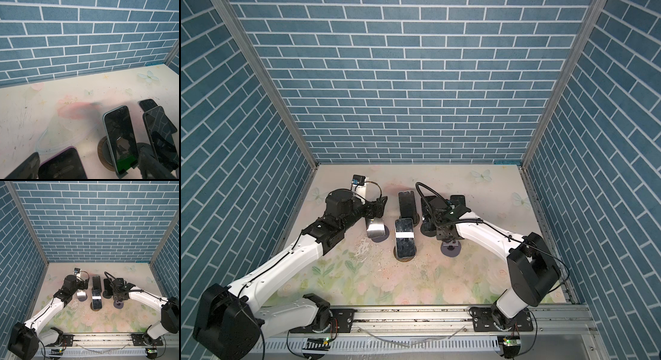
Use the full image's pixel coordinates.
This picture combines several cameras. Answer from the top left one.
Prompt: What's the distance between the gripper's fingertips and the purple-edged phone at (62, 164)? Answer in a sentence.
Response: The gap between the jaw tips and the purple-edged phone at (62, 164) is about 10.8 centimeters.

